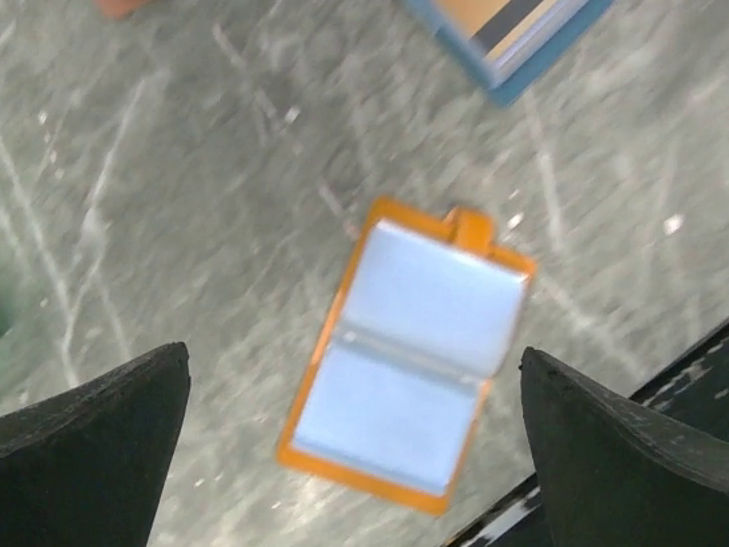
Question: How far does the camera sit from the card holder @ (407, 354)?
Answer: 322 millimetres.

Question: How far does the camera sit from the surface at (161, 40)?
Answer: 309 millimetres.

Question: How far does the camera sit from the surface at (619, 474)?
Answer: 87 millimetres.

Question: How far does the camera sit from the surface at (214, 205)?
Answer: 314 millimetres.

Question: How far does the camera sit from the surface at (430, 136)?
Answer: 332 millimetres.

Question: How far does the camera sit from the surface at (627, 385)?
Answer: 353 millimetres.

